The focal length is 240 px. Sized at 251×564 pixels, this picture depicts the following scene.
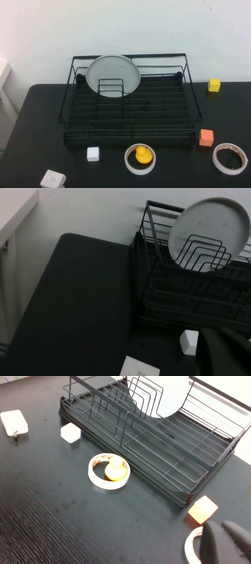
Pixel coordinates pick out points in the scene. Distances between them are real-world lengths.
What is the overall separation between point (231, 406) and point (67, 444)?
488 mm

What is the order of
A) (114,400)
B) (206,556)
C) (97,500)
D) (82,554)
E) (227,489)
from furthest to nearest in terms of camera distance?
1. (114,400)
2. (227,489)
3. (97,500)
4. (82,554)
5. (206,556)

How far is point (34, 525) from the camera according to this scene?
16.99 inches

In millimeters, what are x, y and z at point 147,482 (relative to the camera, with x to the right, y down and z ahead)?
(54, 18, 557)

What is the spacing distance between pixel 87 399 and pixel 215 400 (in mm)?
386

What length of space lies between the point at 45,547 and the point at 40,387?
0.50 m

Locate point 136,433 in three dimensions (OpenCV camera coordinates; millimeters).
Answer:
(33, -116, 660)

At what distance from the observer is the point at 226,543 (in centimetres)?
9.3

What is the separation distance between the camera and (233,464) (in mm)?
671

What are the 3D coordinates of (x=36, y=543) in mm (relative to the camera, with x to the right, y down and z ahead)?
(-152, 117, 412)

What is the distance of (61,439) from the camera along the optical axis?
0.59m

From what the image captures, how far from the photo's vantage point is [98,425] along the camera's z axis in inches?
25.33

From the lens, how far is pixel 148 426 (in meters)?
0.47

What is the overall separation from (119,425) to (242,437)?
0.37 m

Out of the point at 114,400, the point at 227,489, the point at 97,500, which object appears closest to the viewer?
the point at 97,500

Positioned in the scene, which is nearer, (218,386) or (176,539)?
(176,539)

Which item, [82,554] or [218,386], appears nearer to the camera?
[82,554]

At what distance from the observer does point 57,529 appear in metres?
0.43

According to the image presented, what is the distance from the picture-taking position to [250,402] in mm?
668

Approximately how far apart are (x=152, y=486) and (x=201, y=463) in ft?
0.45

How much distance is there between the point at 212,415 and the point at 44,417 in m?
0.51

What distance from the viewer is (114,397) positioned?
749mm

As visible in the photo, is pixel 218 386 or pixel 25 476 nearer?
pixel 25 476
